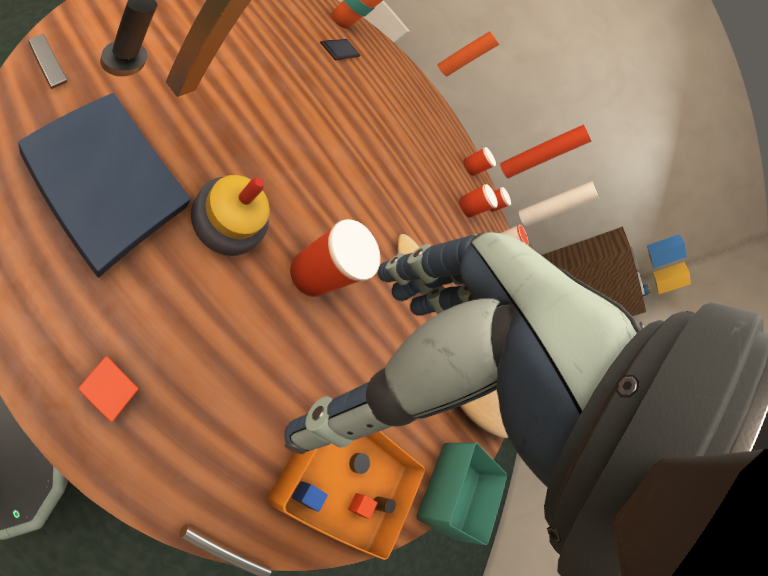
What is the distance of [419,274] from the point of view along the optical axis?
15.4 centimetres

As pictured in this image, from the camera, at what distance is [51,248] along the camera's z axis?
251mm

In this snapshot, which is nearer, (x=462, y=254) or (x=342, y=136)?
(x=462, y=254)

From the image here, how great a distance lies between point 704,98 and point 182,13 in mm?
3450

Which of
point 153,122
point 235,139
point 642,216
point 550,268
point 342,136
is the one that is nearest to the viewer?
point 550,268

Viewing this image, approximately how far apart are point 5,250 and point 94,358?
175mm

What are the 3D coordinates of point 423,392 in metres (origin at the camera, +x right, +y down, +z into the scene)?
(0.010, 0.027, 0.084)

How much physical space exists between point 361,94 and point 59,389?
0.900 meters

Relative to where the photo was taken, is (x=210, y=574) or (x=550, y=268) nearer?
(x=550, y=268)

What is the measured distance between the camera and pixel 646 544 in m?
0.013

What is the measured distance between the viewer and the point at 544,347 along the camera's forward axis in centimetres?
6.2

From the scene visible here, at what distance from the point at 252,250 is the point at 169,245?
0.414 ft

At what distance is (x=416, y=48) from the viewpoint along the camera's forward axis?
2.428 meters

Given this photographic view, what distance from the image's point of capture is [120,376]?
0.264 meters

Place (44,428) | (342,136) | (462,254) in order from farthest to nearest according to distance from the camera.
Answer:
(342,136), (44,428), (462,254)

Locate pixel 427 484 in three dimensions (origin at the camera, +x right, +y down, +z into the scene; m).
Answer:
(0.087, 0.391, 0.587)

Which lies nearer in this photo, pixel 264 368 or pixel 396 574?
pixel 264 368

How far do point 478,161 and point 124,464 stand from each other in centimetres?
125.6

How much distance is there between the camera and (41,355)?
22.1 cm

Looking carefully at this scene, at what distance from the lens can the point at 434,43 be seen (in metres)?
2.343

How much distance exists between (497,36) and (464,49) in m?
1.358

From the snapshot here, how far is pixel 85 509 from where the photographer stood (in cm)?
55.7

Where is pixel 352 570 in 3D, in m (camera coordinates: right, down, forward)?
(-0.141, 1.268, 1.131)
